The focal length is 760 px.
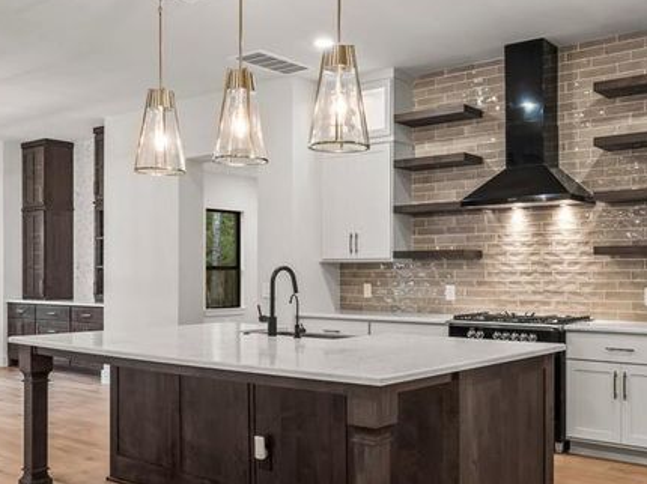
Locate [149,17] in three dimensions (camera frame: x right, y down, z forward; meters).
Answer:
(-1.12, -1.46, 5.04)

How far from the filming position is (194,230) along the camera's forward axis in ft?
24.5

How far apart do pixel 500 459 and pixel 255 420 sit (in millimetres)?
1154

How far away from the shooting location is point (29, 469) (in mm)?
3877

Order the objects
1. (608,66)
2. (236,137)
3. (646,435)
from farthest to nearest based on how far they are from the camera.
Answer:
(608,66) → (646,435) → (236,137)

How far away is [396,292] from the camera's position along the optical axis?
6.37 m

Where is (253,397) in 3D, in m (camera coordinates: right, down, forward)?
(-0.32, 0.73, 3.54)

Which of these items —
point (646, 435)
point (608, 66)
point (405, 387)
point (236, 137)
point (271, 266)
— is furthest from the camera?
point (271, 266)

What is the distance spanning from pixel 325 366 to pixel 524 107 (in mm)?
3269

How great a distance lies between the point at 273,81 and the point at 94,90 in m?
1.72

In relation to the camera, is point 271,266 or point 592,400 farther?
point 271,266

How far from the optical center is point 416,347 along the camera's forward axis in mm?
3258

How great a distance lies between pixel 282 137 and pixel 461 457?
4.14 meters

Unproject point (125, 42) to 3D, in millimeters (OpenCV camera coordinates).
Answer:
(-1424, -1441, 5620)

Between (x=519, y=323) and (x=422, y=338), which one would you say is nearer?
(x=422, y=338)

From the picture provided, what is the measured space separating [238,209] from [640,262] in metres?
6.29

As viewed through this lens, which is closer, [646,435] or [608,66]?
[646,435]

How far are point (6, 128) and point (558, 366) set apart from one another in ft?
22.8

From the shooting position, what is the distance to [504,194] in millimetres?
5123

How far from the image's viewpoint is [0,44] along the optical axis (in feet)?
18.8

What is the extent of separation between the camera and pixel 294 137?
639 centimetres

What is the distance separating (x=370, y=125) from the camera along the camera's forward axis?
6179 mm

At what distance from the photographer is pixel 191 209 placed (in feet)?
24.5
